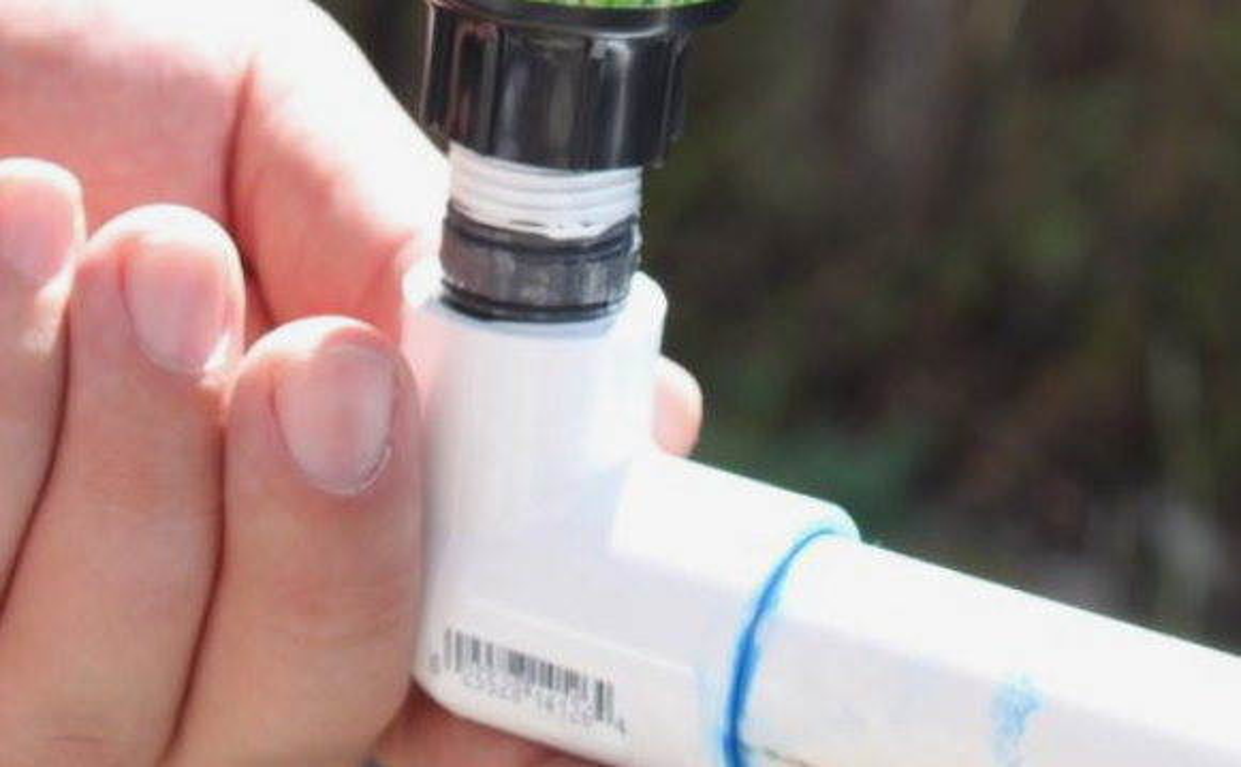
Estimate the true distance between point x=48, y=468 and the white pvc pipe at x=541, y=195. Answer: 7.6 cm
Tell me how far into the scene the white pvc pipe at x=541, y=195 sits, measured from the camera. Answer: 43.3 cm
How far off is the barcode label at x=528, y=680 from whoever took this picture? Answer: 45.2 cm
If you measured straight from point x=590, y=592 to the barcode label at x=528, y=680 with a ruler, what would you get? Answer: 1.2 cm
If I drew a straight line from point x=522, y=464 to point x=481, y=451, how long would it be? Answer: 0.5 cm
